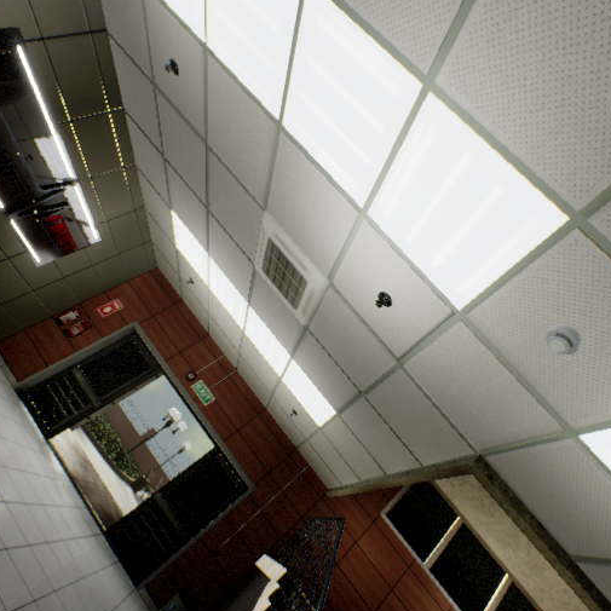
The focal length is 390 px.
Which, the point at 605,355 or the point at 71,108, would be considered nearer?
the point at 605,355

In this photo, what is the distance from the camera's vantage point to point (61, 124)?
520 cm

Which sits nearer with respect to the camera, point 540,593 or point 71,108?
point 71,108

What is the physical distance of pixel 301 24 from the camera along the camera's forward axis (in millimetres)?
2405

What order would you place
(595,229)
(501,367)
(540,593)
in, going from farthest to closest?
(540,593) → (501,367) → (595,229)

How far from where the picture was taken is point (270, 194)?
368cm

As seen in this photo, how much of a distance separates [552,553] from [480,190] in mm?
2930

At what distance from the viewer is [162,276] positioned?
8.91 meters

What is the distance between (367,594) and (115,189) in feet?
26.9

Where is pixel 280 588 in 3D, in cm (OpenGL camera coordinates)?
(-27, -320, -439)

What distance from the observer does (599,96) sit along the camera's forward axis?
1.43m

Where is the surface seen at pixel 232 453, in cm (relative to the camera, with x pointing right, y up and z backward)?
(-135, -281, -748)

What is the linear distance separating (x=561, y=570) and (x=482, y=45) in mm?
3734

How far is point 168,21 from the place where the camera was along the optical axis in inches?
140

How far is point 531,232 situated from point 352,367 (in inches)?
101

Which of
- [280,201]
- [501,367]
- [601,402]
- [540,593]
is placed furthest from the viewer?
[540,593]

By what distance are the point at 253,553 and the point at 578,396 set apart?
21.3 feet

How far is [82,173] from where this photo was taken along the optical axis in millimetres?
5950

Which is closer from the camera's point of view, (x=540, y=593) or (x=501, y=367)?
(x=501, y=367)

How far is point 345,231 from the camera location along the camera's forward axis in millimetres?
3084

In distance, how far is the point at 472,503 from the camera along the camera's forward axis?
707 centimetres

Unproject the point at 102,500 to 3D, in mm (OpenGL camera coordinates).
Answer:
(-3972, -3843, -7947)

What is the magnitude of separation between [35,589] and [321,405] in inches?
133
